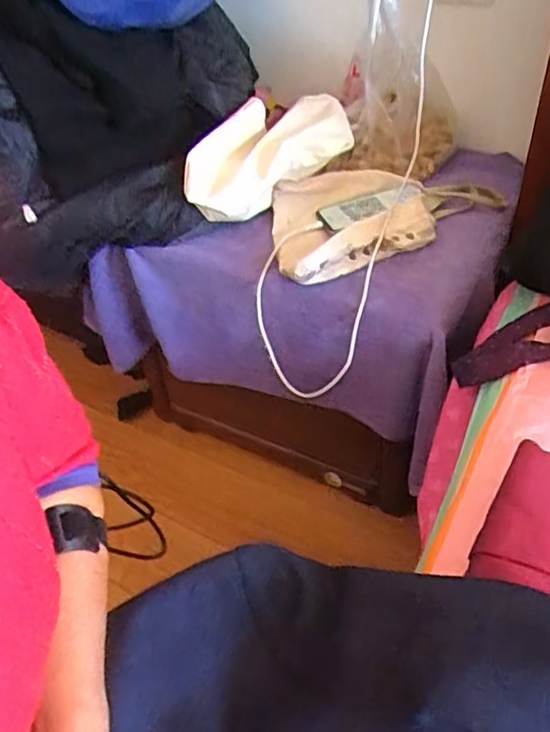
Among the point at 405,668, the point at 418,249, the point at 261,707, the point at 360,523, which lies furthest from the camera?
the point at 360,523

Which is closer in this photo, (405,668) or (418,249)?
(405,668)

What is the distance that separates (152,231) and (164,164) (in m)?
0.101

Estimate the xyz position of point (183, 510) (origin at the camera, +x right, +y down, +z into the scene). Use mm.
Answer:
(-168, 265, 1126)

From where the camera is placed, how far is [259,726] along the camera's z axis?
1.287 ft

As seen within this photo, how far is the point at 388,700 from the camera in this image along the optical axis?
0.353m

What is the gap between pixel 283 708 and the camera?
15.32 inches

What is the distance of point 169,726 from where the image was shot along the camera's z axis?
0.408 m

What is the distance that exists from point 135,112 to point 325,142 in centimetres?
30.1

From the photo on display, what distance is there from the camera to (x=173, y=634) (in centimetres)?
43.4

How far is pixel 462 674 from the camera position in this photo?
1.114 feet

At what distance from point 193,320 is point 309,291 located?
7.78 inches

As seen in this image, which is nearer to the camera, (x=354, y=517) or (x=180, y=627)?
(x=180, y=627)

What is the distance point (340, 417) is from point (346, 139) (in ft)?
1.437

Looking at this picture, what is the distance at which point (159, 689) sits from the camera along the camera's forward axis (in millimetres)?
419

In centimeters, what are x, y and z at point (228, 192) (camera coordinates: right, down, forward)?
(-6.6, -24.5, 87.1)

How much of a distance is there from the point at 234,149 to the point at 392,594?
2.228 feet

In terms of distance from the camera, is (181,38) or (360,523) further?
(360,523)

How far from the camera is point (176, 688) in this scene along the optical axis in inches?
16.47

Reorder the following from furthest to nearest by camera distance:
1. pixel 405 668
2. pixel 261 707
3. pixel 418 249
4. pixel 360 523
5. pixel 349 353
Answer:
pixel 360 523, pixel 349 353, pixel 418 249, pixel 261 707, pixel 405 668

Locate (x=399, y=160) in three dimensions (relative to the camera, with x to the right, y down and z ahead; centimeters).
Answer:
(19.9, -33.0, 98.9)

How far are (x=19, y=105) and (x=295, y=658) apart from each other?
839mm

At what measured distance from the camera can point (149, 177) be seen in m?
0.908
